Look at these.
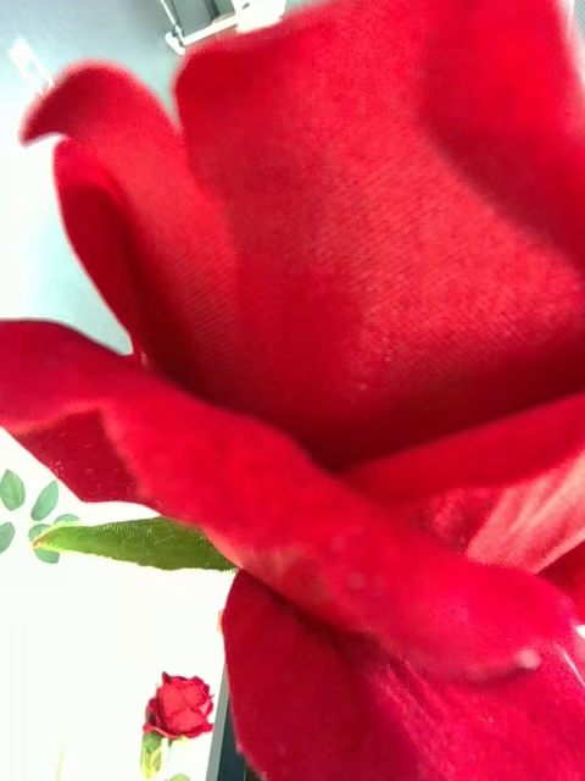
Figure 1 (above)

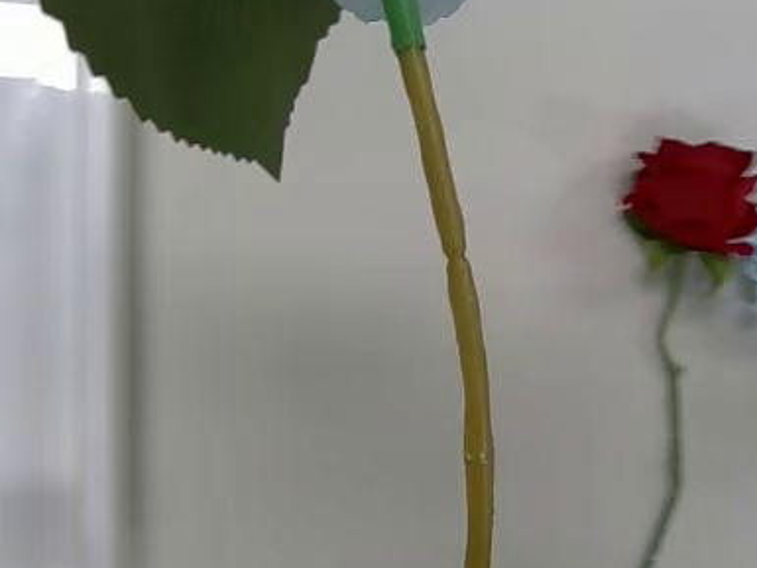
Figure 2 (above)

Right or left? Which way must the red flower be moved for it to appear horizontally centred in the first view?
Right
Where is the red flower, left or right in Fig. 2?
Right
